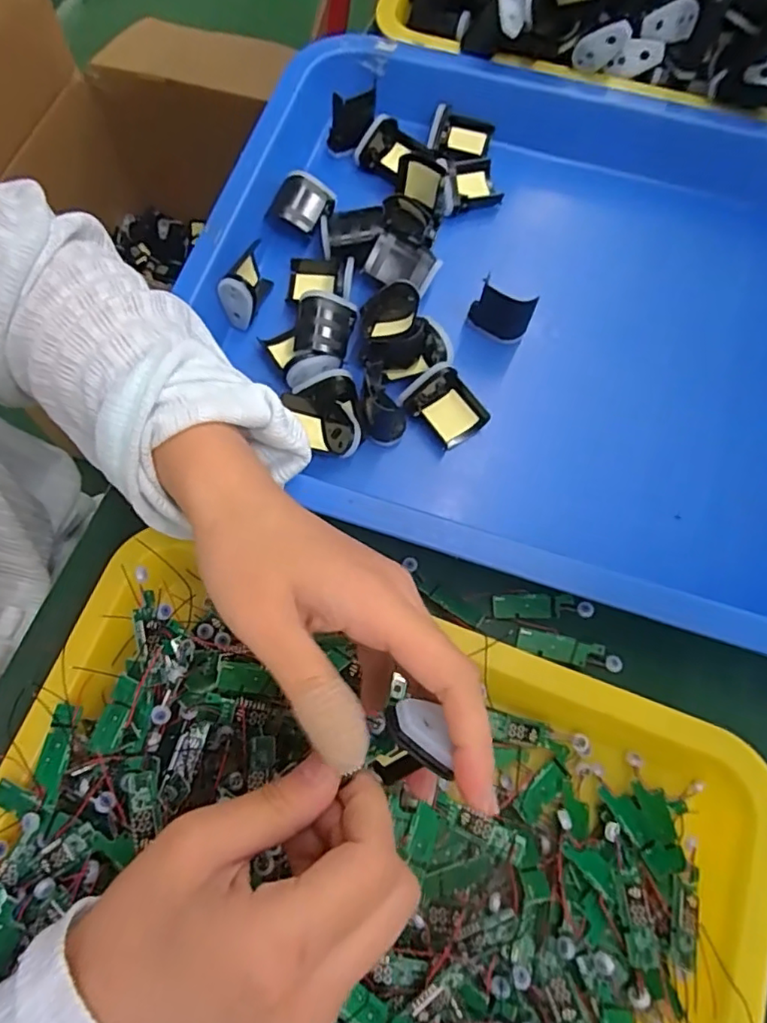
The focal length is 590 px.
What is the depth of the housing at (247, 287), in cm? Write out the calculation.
Endpoints: (256, 245), (223, 311)
Actual span ≈ 4.6 cm
Span in the image = √((256 − 223)² + (311 − 245)²) = 74 px
Depth = focal length × actual span / span in the image = 590 × 4.6 / 74 = 36.7 cm
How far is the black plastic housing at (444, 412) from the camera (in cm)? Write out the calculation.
Endpoints: (418, 377), (466, 440)
Actual span ≈ 4.7 cm
Span in the image = √((466 − 418)² + (440 − 377)²) = 79 px
Depth = focal length × actual span / span in the image = 590 × 4.7 / 79 = 35.1 cm
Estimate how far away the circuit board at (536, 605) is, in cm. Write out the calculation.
Endpoints: (490, 605), (595, 609)
Actual span ≈ 5.6 cm
Span in the image = √((595 − 490)² + (609 − 605)²) = 105 px
Depth = focal length × actual span / span in the image = 590 × 5.6 / 105 = 31.5 cm
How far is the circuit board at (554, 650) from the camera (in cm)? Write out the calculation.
Endpoints: (515, 636), (602, 660)
Actual span ≈ 4.7 cm
Span in the image = √((602 − 515)² + (660 − 636)²) = 90 px
Depth = focal length × actual span / span in the image = 590 × 4.7 / 90 = 30.8 cm
